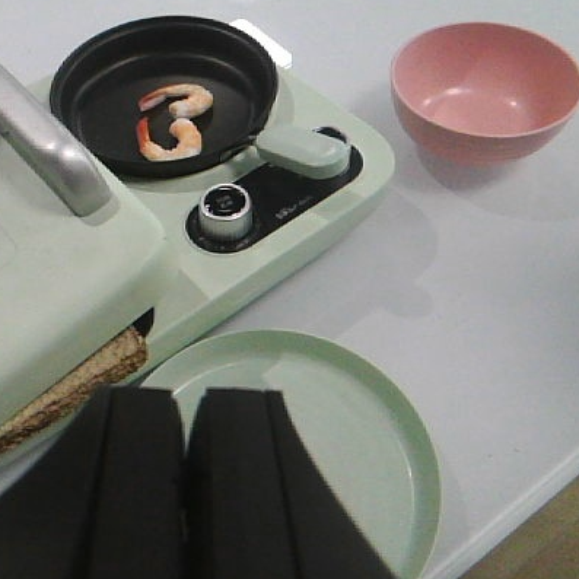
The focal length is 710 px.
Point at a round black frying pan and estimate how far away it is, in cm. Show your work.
Position in the image: (139, 57)
Opposite edges: (50, 96), (274, 96)
Size in the image = 274 − 50 = 224 px
True size ≈ 16.5 cm
Depth = focal length × true size ÷ size in the image = 710 × 16.5 ÷ 224 = 52.3 cm
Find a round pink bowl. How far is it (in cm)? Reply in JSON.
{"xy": [483, 91], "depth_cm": 56.9}
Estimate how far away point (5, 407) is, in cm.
36.5
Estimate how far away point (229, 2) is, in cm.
71.1
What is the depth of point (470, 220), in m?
0.523
